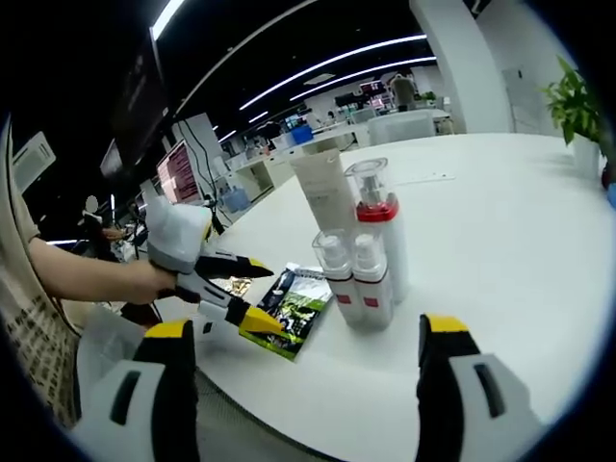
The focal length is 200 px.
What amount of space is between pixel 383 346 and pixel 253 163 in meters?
3.409

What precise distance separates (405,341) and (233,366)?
21.9cm

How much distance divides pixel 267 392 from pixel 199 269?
0.180 m

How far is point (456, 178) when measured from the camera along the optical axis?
15.63 inches

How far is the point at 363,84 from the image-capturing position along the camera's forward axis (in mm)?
3812

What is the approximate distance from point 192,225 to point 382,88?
508.8cm

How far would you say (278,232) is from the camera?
0.515 metres

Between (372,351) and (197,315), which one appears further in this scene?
(197,315)

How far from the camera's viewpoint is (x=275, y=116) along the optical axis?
16.572 feet

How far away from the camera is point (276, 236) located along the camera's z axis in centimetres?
50.2

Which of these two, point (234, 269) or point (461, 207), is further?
point (461, 207)

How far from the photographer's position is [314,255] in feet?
1.217

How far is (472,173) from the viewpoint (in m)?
0.383

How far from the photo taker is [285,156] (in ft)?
9.294

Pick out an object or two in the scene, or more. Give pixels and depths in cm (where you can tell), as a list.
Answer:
- red collar (378,210): 16.8 cm
- tall tube (325,197): 19.7 cm
- sachet (294,310): 26.9 cm
- white table (501,242)

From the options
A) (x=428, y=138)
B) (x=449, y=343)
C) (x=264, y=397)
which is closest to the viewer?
(x=449, y=343)

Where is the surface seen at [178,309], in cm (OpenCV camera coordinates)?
(-29.8, 18.7, 37.8)

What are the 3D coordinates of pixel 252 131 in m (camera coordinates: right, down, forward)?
(-1.482, -2.752, 5.042)
